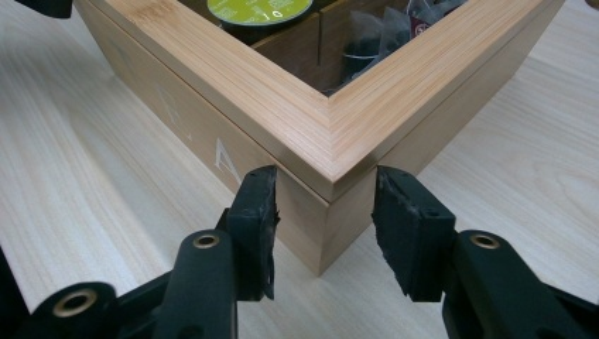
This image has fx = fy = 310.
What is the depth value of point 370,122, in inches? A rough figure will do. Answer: 3 inches
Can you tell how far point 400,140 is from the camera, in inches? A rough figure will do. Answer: 4 inches
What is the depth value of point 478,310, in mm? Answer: 54 millimetres
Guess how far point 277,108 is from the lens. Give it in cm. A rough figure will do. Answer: 9 centimetres
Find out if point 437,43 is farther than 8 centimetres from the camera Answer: yep
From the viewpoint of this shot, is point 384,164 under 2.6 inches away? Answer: nope
